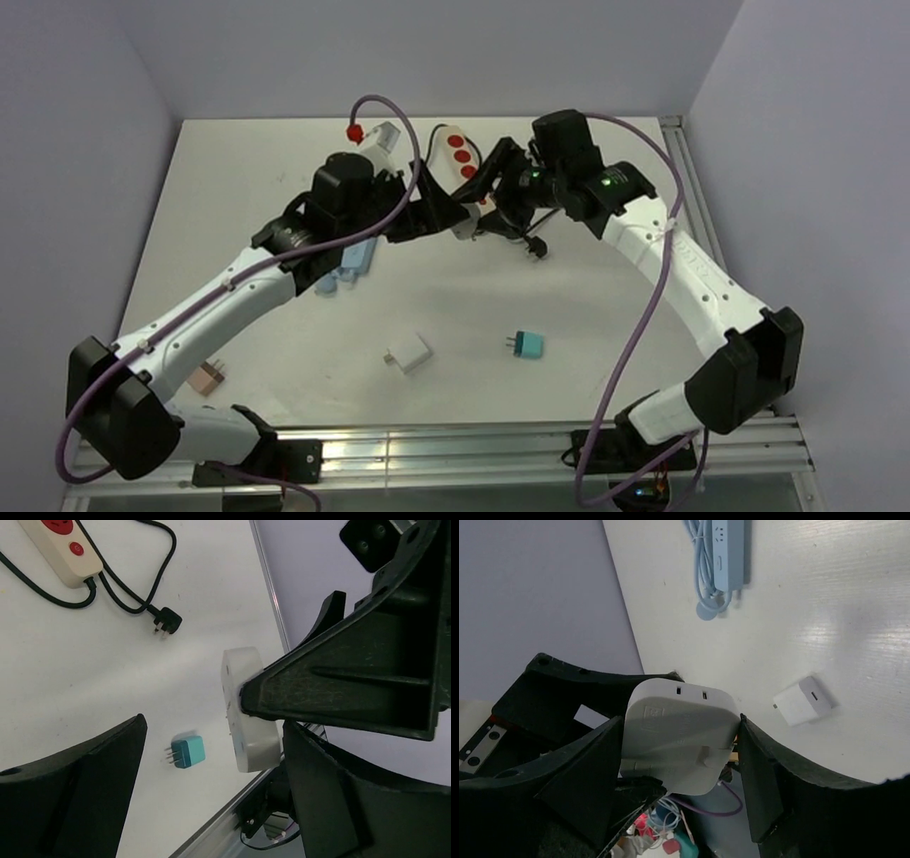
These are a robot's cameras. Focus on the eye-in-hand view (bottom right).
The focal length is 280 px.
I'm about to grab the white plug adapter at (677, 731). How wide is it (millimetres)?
55 millimetres
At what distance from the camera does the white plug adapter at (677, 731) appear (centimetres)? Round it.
13 centimetres
